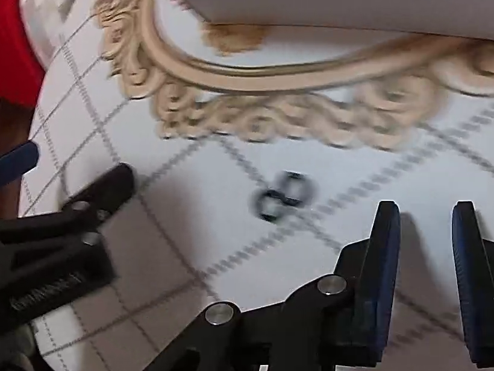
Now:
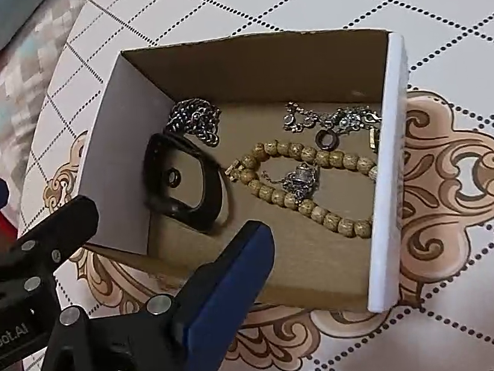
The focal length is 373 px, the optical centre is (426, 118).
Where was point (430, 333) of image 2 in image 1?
out of view
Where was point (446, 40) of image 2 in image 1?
out of view
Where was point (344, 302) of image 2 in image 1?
[492, 38]
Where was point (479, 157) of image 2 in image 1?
out of view
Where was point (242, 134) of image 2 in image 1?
out of view
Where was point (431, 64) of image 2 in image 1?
out of view
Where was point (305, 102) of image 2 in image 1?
out of view
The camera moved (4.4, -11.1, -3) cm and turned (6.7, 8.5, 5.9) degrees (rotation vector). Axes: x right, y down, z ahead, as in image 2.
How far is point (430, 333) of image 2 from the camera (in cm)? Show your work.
In image 1: out of view, so can't triangulate
Depth ≈ 17.4 cm
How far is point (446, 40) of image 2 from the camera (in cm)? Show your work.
In image 1: out of view, so can't triangulate
Depth ≈ 24.6 cm
